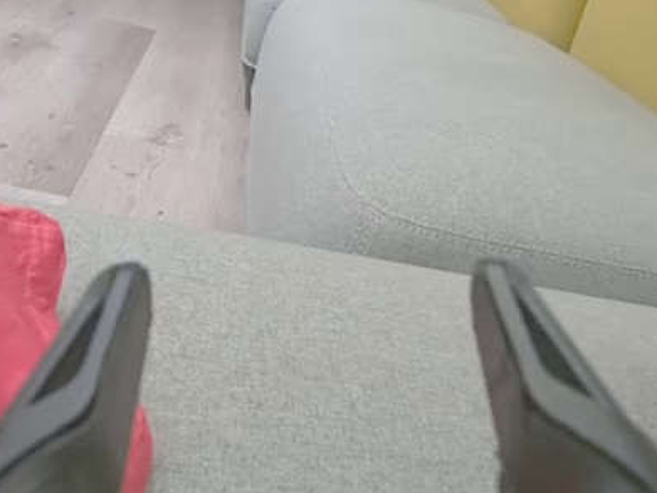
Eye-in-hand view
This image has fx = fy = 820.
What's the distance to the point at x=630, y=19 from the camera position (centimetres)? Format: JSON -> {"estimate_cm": 148.3}
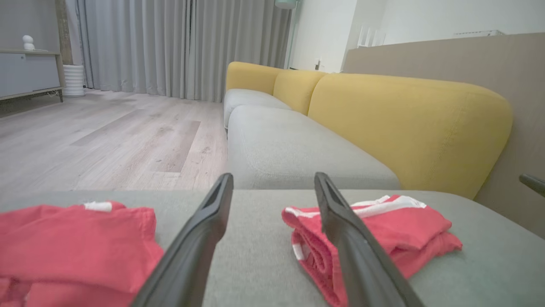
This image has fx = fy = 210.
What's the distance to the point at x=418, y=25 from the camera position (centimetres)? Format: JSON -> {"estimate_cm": 140.5}
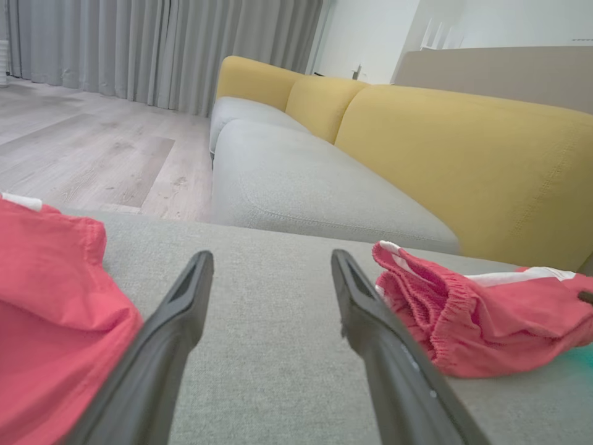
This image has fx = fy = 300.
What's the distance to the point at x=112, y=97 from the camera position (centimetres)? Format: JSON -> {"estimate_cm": 303.8}
